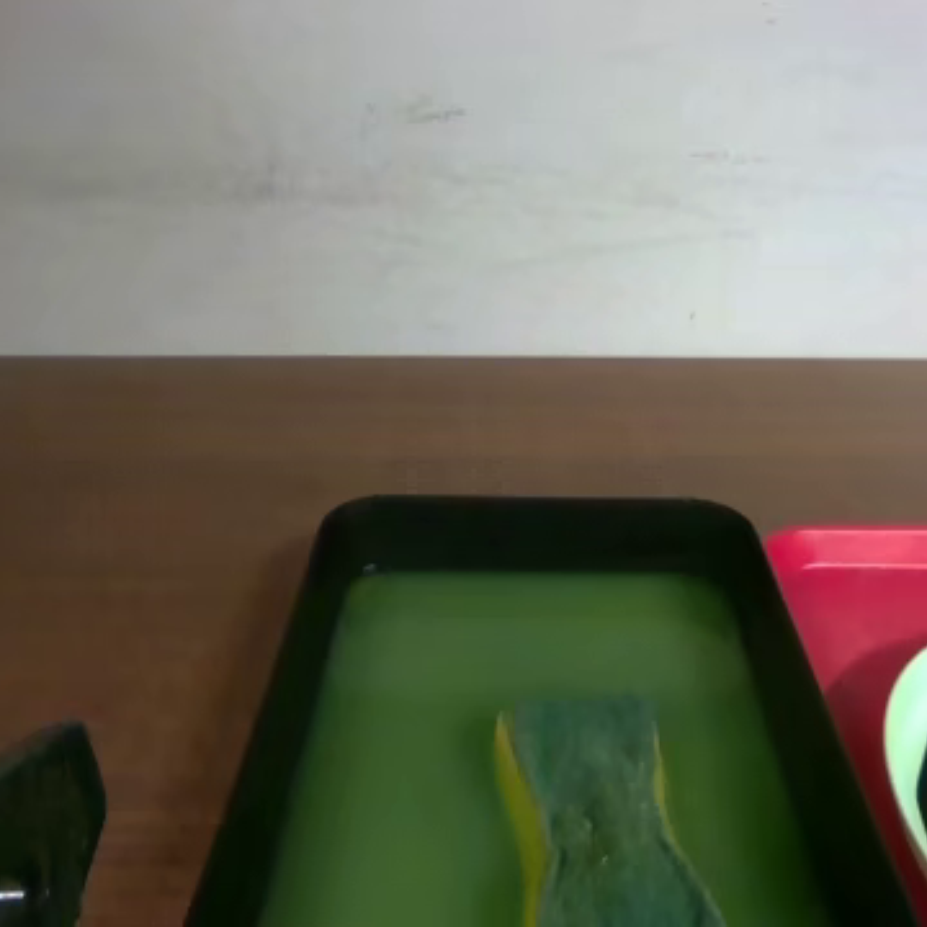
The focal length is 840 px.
If the robot picked up the sponge @ <580, 763> and carried it to the red tray @ <889, 588>, would that object end up farther from the camera or closer to it than where it started?
Farther.
Going by the image alone, is the sponge @ <580, 763> on the right or the left of the red tray @ <889, 588>?
Left.
Compared with the red tray @ <889, 588>, is the sponge @ <580, 763> down or up in the picture?
Down.
